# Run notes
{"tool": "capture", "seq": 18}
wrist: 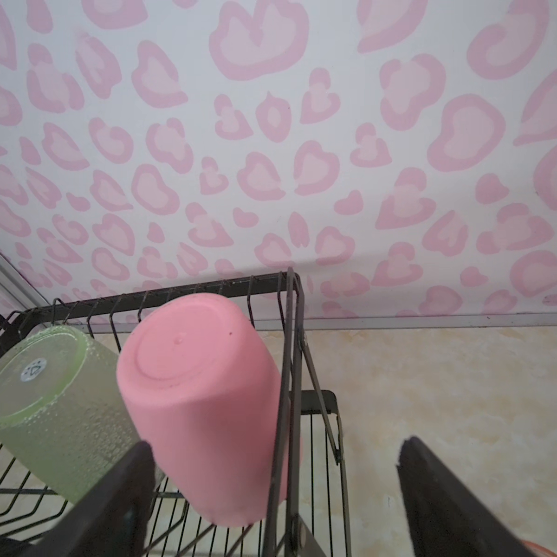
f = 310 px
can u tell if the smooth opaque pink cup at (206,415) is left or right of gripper left
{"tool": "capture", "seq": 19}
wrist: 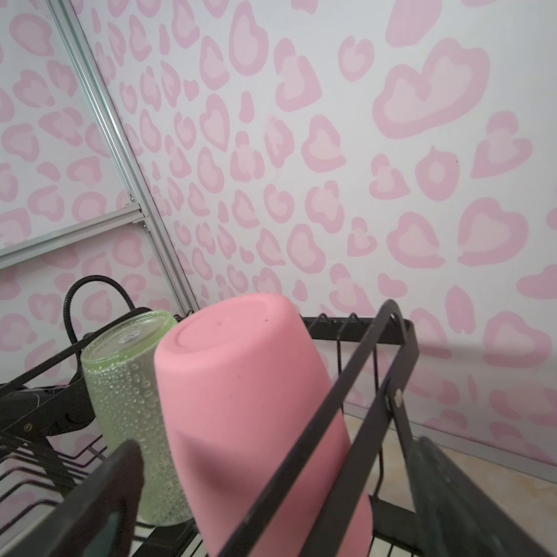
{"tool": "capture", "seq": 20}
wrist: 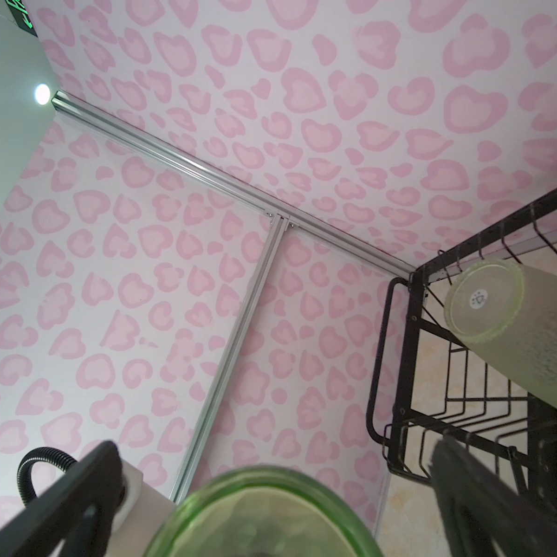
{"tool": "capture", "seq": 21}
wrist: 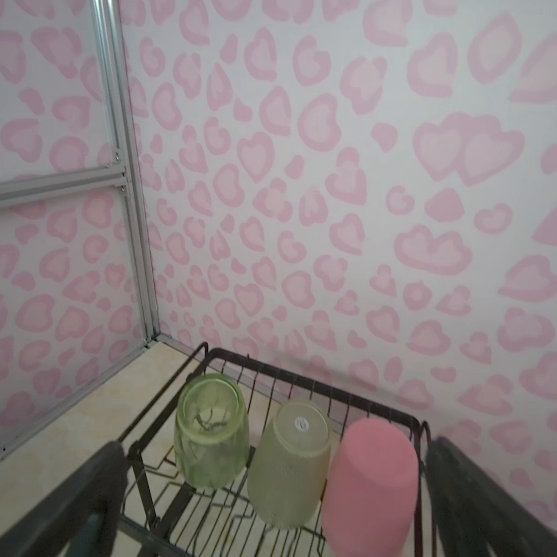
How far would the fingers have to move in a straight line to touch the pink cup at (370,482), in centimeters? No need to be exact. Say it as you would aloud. nineteen centimetres
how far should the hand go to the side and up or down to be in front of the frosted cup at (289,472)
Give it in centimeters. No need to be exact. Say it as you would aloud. two centimetres to the right, seventeen centimetres down
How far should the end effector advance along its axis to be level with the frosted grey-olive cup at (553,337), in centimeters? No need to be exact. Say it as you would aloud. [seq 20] seven centimetres
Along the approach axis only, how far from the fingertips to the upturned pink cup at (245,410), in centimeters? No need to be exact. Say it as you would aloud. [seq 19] one centimetre
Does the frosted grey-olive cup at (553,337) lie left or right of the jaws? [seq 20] right
